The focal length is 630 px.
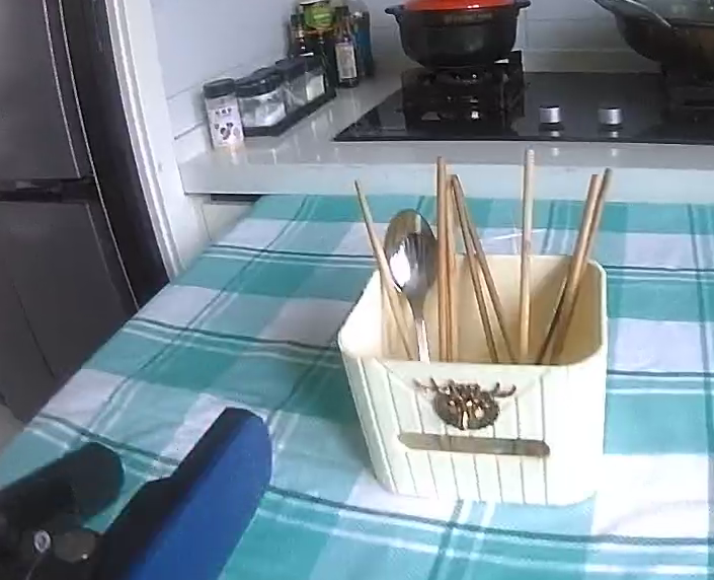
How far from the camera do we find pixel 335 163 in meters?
0.88

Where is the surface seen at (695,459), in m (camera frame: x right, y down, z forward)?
(0.234, 0.129, 0.389)

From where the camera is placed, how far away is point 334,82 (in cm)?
127.6

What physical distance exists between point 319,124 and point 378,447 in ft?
2.52

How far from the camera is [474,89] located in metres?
1.00

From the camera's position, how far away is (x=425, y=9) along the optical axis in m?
0.94

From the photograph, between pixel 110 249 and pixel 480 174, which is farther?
pixel 110 249

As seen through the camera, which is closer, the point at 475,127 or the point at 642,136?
the point at 642,136

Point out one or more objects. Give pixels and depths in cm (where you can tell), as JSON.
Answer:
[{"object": "wok", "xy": [703, 33], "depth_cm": 72.6}, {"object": "chopsticks", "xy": [526, 257]}, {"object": "red-lidded pot", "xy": [457, 23], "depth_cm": 93.4}]

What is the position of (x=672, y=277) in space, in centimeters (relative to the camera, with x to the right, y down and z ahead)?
(32.4, -0.9, 58.5)

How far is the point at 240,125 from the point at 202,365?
52.8 cm

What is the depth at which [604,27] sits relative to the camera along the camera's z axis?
1129 mm

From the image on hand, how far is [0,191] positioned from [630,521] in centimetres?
130.6

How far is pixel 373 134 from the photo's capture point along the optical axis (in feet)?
3.09

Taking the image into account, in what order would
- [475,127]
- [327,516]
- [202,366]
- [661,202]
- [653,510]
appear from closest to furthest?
1. [653,510]
2. [327,516]
3. [202,366]
4. [661,202]
5. [475,127]

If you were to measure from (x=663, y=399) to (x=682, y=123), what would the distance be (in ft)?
1.84

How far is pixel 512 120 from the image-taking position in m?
0.93

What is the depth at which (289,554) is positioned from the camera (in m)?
0.40
